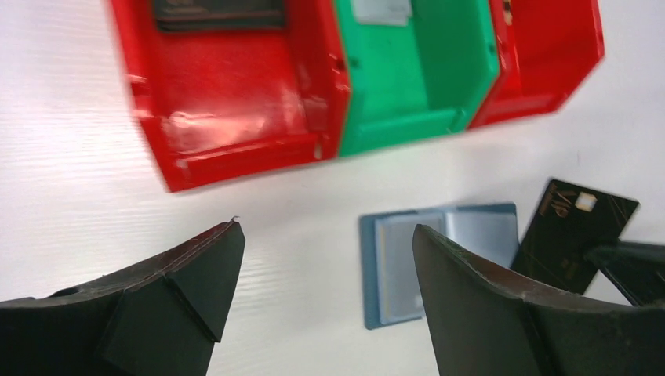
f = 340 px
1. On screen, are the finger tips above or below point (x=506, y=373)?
above
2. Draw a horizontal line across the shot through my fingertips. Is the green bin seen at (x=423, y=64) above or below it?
above
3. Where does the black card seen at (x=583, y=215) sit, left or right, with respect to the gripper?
right
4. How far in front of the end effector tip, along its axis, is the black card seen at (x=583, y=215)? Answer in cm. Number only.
5.6
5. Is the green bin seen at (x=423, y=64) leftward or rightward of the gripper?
right
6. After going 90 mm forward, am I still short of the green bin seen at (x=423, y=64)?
yep
